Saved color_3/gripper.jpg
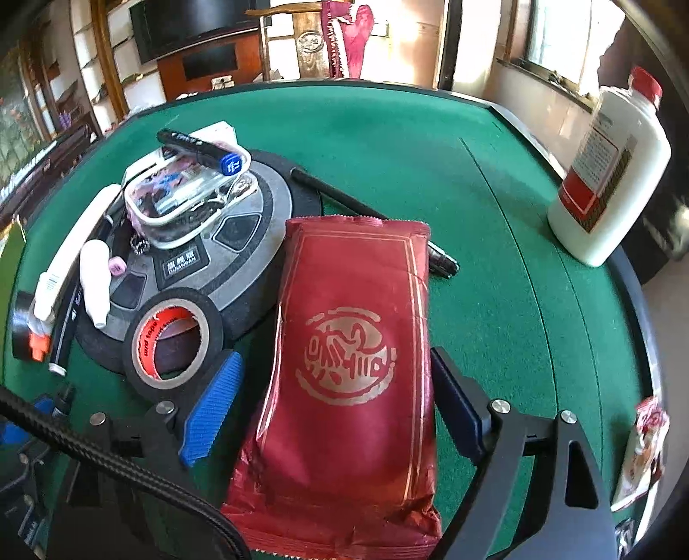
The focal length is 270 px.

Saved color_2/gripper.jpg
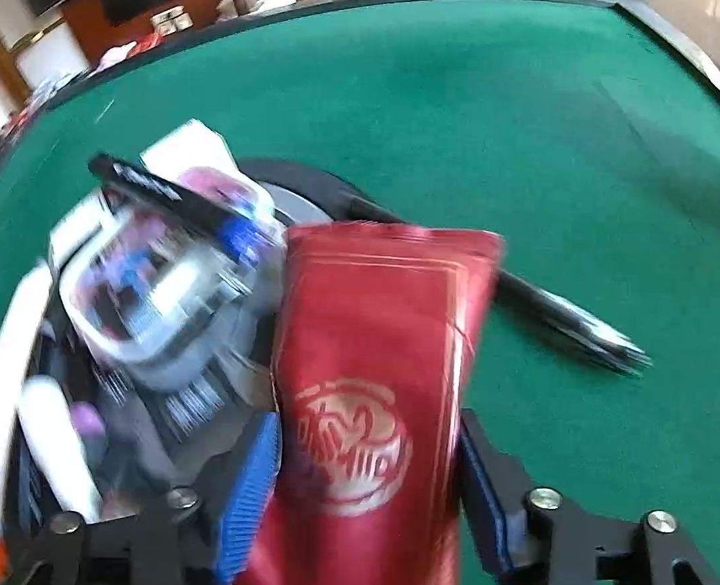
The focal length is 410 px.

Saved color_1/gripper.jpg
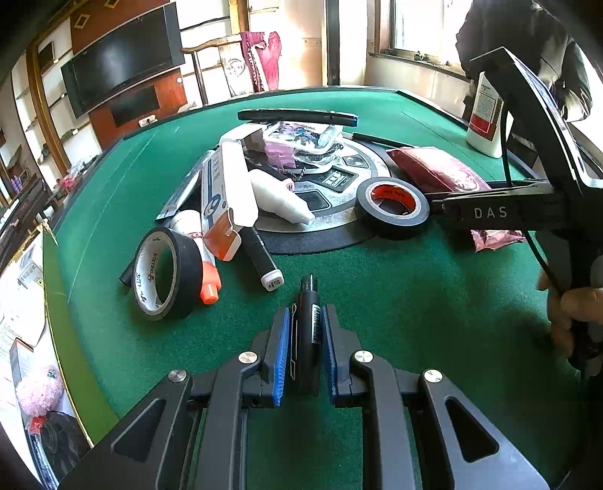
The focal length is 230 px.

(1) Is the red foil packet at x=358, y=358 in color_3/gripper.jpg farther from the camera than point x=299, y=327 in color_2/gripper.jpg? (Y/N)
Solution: N
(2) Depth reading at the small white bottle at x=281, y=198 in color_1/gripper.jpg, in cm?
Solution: approximately 16.6 cm
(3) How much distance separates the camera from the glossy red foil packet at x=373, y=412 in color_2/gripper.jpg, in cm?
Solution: approximately 10.5 cm
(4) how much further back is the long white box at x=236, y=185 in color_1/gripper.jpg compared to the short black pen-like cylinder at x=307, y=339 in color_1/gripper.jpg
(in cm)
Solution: approximately 4.5 cm
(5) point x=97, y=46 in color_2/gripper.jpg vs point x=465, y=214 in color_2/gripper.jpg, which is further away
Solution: point x=97, y=46 in color_2/gripper.jpg
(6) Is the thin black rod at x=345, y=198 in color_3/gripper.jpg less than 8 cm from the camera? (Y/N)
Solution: N
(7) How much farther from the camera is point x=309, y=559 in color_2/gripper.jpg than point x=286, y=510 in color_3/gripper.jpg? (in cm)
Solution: 3.0 cm
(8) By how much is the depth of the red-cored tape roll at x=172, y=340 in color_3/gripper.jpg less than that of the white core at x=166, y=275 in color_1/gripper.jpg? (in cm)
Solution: 2.7 cm
